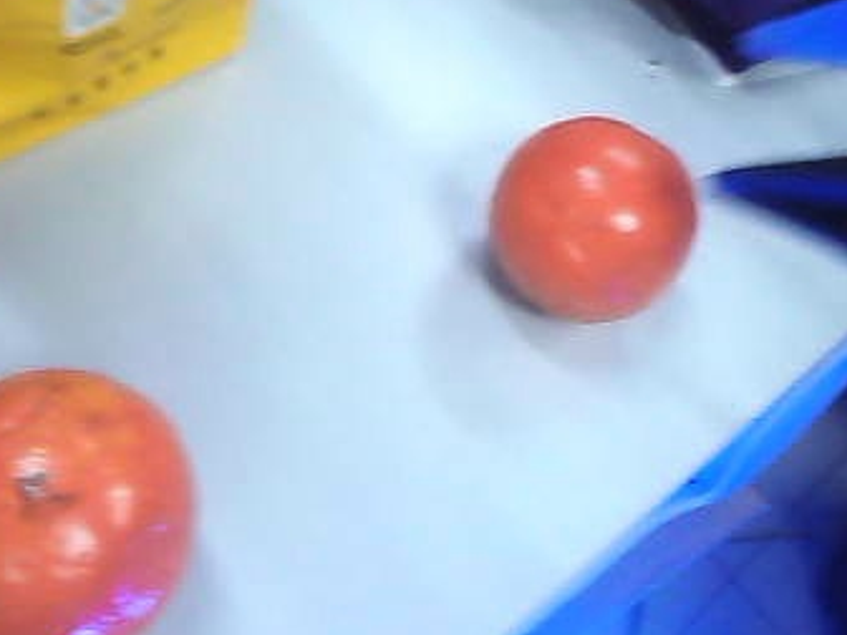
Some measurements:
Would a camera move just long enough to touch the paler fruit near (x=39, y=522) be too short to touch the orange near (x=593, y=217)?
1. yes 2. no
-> 1.
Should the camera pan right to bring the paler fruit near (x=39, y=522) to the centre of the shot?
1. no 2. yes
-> 1.
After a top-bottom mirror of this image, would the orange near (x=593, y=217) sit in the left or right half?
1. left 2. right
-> 2.
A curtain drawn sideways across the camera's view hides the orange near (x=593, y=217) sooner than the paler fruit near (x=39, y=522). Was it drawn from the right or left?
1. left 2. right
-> 2.
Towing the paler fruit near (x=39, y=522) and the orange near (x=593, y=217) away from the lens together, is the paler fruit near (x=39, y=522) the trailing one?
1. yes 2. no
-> 1.
